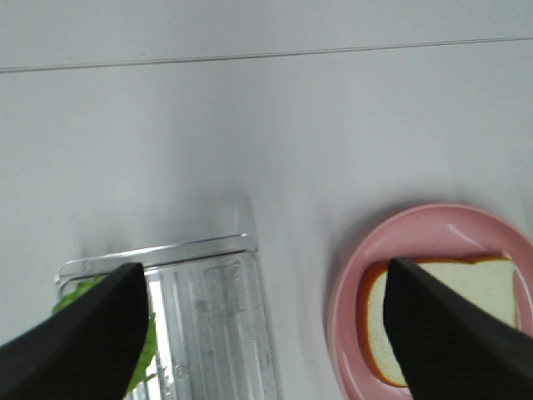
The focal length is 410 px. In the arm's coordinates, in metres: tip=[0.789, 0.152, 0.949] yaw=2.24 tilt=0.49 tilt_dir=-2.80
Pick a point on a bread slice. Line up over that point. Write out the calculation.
Bread slice: at (481, 279)
Spot straight below the gripper: (213, 246)
Error right in the picture ≈ 0.219 m
Error up in the picture ≈ -0.023 m
Picture right, in the arm's axes = (cos(yaw), sin(yaw)) = (cos(2.24), sin(2.24)) = (-0.620, 0.784)
Picture up, in the arm's axes = (-sin(yaw), cos(yaw)) = (-0.784, -0.620)
Move = error right * picture right + error up * picture up = 0.219 * (-0.620, 0.784) + (-0.023) * (-0.784, -0.620) = (-0.118, 0.186) m
Target = tip + move = (0.789, 0.152) + (-0.118, 0.186) = (0.671, 0.338) m
Length of the move = sqrt((-0.118)^2 + 0.186^2) = 0.220 m
Lined up before moving (within 0.02 m)? 0.220 >= 0.02, so no
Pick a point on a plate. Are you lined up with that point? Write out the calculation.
Plate: at (443, 229)
Spot straight below the gripper: (213, 246)
Error right in the picture ≈ 0.198 m
Error up in the picture ≈ 0.017 m
Picture right, in the arm's axes = (cos(yaw), sin(yaw)) = (cos(2.24), sin(2.24)) = (-0.620, 0.784)
Picture up, in the arm's axes = (-sin(yaw), cos(yaw)) = (-0.784, -0.620)
Move = error right * picture right + error up * picture up = 0.198 * (-0.620, 0.784) + 0.017 * (-0.784, -0.620) = (-0.136, 0.145) m
Target = tip + move = (0.789, 0.152) + (-0.136, 0.145) = (0.653, 0.297) m
Length of the move = sqrt((-0.136)^2 + 0.145^2) = 0.199 m
Lined up (within 0.02 m)? 0.199 >= 0.02, so no
